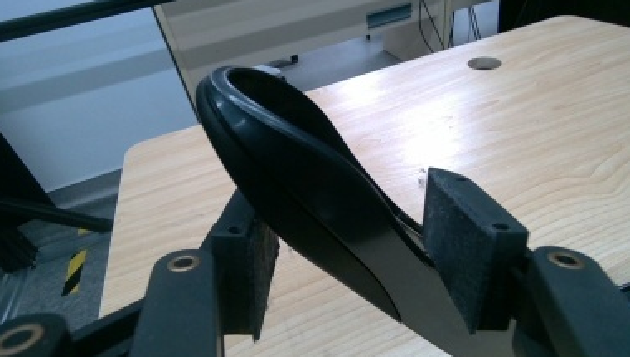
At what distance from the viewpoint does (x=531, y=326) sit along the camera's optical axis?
6.6 centimetres

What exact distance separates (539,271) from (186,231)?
347mm

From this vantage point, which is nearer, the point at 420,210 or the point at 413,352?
the point at 413,352

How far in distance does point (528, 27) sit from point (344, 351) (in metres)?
0.66

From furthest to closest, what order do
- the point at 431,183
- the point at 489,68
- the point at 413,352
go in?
the point at 489,68 > the point at 413,352 > the point at 431,183

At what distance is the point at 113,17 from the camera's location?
1182 mm

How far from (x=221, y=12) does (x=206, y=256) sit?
148.0 cm

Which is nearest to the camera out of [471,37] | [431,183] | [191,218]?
[431,183]

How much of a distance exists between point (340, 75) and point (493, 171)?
5.727 feet

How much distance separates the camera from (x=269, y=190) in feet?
0.24

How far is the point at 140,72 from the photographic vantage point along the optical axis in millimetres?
1300

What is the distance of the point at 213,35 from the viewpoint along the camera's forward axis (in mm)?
1395

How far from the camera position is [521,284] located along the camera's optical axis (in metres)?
0.07

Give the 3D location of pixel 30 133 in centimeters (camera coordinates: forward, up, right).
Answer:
(127.3, 16.0, -101.3)

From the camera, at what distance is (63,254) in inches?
49.05

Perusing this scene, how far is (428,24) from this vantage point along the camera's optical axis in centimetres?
165.1

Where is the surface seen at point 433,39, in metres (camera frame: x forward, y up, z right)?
(1.690, 0.657, 0.559)

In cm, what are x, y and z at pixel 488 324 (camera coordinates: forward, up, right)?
(7.8, -3.2, 3.8)

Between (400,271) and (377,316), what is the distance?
0.613 feet

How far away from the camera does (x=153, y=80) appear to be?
4.361ft

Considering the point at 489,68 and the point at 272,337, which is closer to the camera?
the point at 272,337

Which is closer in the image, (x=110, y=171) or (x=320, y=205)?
(x=320, y=205)

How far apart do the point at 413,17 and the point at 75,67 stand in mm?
1403
